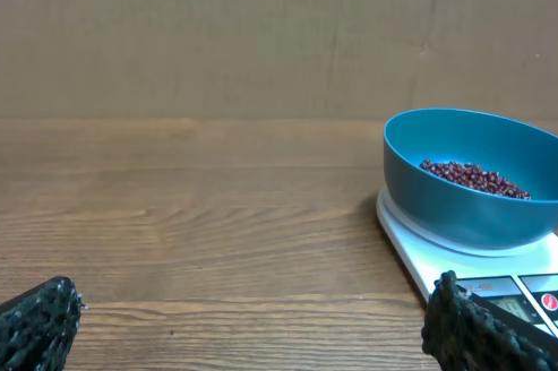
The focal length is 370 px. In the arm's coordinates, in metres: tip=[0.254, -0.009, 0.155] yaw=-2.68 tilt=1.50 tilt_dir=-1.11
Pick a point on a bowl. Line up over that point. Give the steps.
Bowl: at (481, 219)
Spot straight below the gripper: below the picture
Error right in the picture ≈ 0.171 m
Error up in the picture ≈ 0.151 m
Picture right, in the arm's axes = (cos(yaw), sin(yaw)) = (cos(-2.68), sin(-2.68)) = (-0.895, -0.445)
Picture up, in the arm's axes = (-sin(yaw), cos(yaw)) = (0.445, -0.895)
Move = error right · picture right + error up · picture up = 0.171 · (-0.895, -0.445) + 0.151 · (0.445, -0.895) = (-0.086, -0.211) m
New position = tip + move = (0.254, -0.009) + (-0.086, -0.211) = (0.168, -0.220) m
Length of the move = √((-0.086)² + (-0.211)²) = 0.228 m
Lined up already (within 0.02 m)? 0.228 ≥ 0.02, so no
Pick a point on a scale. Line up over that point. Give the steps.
Scale: at (534, 278)
Spot straight below the gripper: below the picture
Error right in the picture ≈ 0.232 m
Error up in the picture ≈ 0.145 m
Picture right, in the arm's axes = (cos(yaw), sin(yaw)) = (cos(-2.68), sin(-2.68)) = (-0.895, -0.445)
Picture up, in the arm's axes = (-sin(yaw), cos(yaw)) = (0.445, -0.895)
Move = error right · picture right + error up · picture up = 0.232 · (-0.895, -0.445) + 0.145 · (0.445, -0.895) = (-0.143, -0.233) m
New position = tip + move = (0.254, -0.009) + (-0.143, -0.233) = (0.111, -0.242) m
Length of the move = √((-0.143)² + (-0.233)²) = 0.273 m
Lined up already (within 0.02 m)? 0.273 ≥ 0.02, so no
